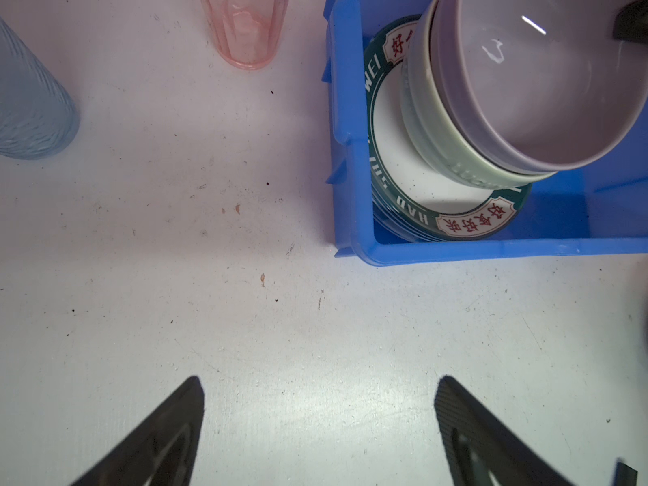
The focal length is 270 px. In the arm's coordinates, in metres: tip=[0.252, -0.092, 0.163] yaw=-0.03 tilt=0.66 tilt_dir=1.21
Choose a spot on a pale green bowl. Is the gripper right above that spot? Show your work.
Pale green bowl: at (447, 160)
Where the gripper would land: (274, 328)
Error right in the image ≈ 0.109 m
Error up in the image ≈ 0.116 m
Image right, in the arm's axes = (cos(yaw), sin(yaw)) = (cos(-0.03), sin(-0.03)) = (1.000, -0.030)
Image up, in the arm's axes = (-sin(yaw), cos(yaw)) = (0.030, 1.000)
Move = error right × image right + error up × image up = 0.109 × (1.000, -0.030) + 0.116 × (0.030, 1.000) = (0.112, 0.113) m
Target = tip + move = (0.252, -0.092) + (0.112, 0.113) = (0.364, 0.021) m
Length of the move = √(0.112² + 0.113²) = 0.159 m
Lined up (within 0.02 m)? 0.159 ≥ 0.02, so no
